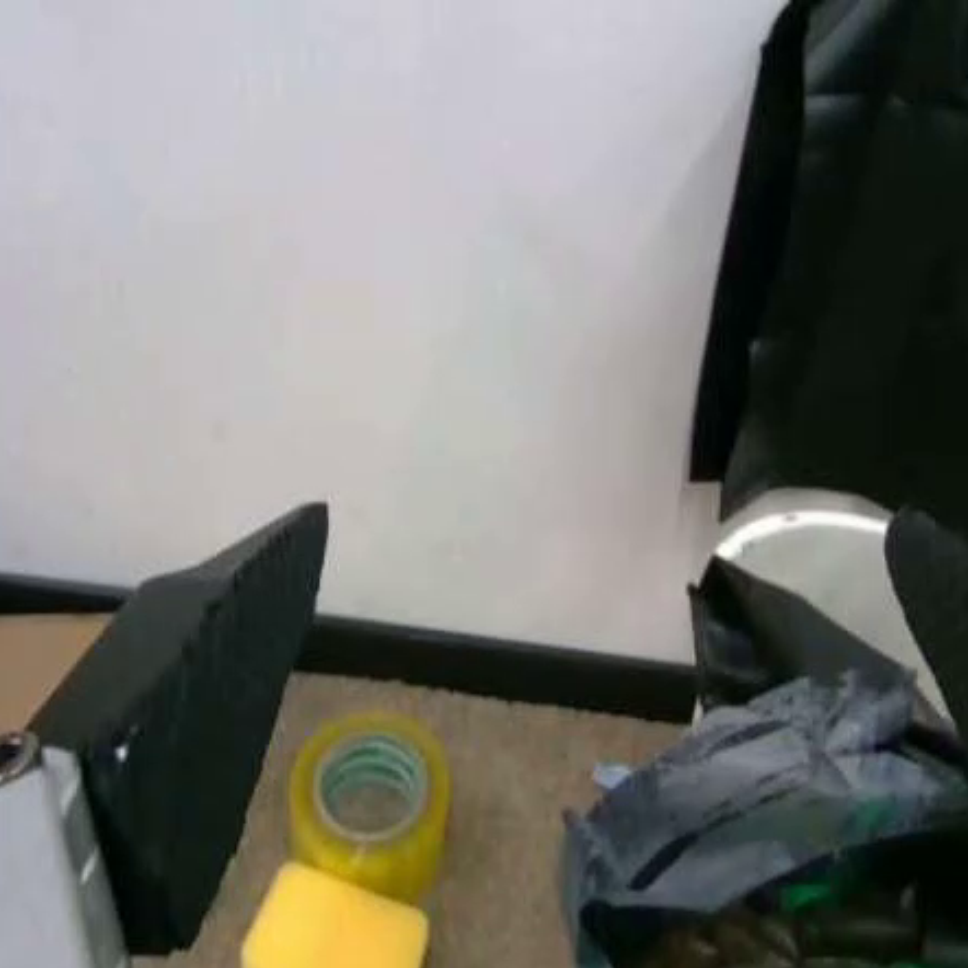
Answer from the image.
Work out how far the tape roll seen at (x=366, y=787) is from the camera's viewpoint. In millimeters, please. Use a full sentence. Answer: The range from the camera to the tape roll seen at (x=366, y=787) is 588 millimeters.
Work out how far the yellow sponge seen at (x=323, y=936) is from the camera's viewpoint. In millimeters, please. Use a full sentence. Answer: The range from the camera to the yellow sponge seen at (x=323, y=936) is 475 millimeters.
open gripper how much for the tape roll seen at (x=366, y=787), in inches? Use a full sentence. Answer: The width of the tape roll seen at (x=366, y=787) is 4.7 inches.
